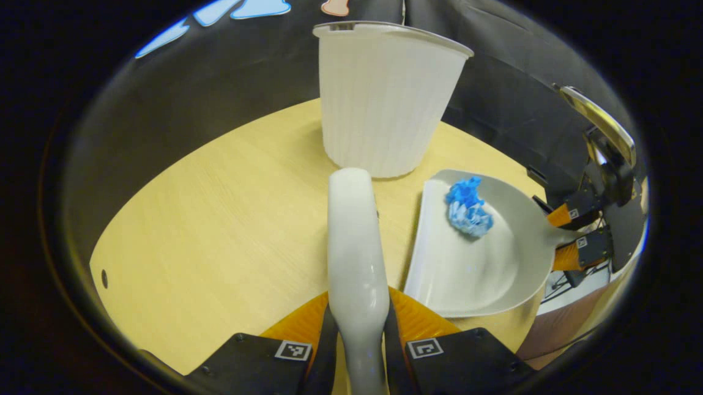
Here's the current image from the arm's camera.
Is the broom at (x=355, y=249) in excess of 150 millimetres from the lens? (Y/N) N
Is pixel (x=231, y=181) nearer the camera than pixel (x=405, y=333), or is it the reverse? pixel (x=405, y=333)
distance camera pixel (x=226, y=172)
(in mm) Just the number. 253
